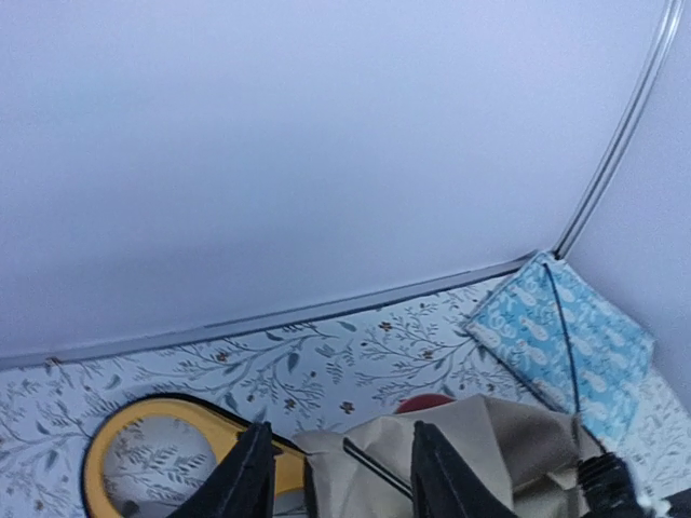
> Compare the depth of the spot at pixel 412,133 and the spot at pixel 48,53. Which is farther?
the spot at pixel 412,133
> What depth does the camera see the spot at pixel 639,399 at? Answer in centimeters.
approximately 46.3 cm
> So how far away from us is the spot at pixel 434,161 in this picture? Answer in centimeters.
approximately 46.8 cm
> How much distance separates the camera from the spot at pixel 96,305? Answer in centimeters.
approximately 39.7 cm
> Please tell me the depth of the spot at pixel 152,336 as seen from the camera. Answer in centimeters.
approximately 46.6 cm
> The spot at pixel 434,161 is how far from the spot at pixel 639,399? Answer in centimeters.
approximately 54.9 cm
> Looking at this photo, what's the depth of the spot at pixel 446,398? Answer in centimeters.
approximately 41.8 cm
